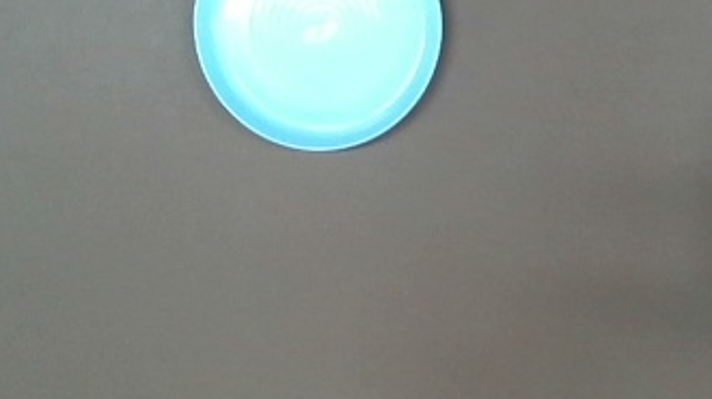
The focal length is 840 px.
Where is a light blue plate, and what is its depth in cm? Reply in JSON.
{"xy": [318, 1], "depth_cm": 62.6}
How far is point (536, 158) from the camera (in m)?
0.649
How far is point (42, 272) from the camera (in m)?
0.665
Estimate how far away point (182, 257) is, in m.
0.662
